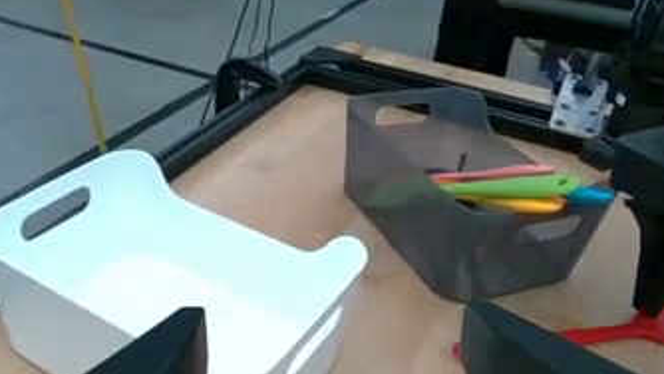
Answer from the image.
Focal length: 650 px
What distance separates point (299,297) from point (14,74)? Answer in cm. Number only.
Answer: 283.3
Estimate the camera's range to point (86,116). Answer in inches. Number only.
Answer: 99.1
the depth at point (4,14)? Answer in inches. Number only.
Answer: 135.0
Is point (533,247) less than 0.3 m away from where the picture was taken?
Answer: no
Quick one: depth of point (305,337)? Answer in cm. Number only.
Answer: 30.8
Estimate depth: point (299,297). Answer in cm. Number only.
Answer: 40.6
